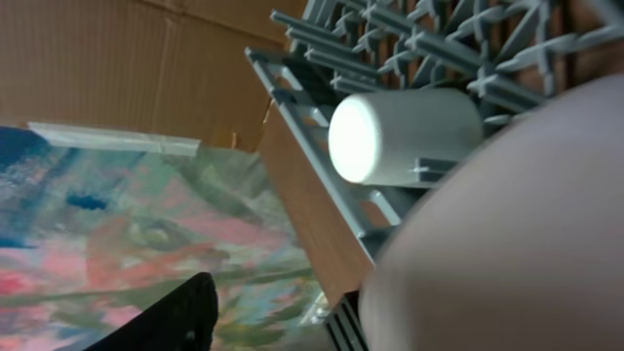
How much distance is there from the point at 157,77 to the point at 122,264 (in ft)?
1.49

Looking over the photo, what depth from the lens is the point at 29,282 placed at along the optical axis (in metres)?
0.63

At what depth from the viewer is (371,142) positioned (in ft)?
0.62

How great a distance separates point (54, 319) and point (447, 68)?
3.098 feet

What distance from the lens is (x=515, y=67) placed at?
0.663 feet

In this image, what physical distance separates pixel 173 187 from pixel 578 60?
0.61 meters

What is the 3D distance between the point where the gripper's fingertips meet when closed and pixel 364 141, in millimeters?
117

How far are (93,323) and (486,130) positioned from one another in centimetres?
96.9

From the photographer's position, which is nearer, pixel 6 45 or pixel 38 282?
pixel 6 45

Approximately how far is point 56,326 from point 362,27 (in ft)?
3.04

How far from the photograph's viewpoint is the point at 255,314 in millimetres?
1081

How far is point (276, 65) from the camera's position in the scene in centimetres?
37.2

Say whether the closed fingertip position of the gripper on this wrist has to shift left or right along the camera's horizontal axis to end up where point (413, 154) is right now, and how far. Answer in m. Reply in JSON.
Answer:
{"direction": "right", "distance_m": 0.061}

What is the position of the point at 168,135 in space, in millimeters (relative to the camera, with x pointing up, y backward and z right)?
(69, -528, -245)

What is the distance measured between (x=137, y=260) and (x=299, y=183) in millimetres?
479

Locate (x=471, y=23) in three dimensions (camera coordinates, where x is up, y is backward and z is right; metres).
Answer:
(0.109, -0.225, 0.112)

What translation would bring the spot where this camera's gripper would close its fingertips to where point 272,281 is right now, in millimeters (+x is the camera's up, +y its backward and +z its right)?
(-290, -881, -129)

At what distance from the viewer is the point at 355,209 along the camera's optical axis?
0.686 feet

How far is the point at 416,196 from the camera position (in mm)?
240

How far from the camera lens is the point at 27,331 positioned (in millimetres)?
714

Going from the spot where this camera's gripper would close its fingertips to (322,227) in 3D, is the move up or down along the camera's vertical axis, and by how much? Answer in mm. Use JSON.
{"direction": "down", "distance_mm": 32}

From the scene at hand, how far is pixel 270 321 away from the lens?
115.8 centimetres

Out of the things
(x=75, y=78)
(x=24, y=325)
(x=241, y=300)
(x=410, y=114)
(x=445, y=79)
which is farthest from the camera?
(x=241, y=300)

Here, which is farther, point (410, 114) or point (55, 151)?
point (55, 151)

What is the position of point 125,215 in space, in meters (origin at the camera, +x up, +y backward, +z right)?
(-0.077, -0.611, -0.368)

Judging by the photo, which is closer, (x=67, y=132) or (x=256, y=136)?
(x=67, y=132)

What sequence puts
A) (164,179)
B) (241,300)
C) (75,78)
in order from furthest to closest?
(241,300) > (164,179) > (75,78)
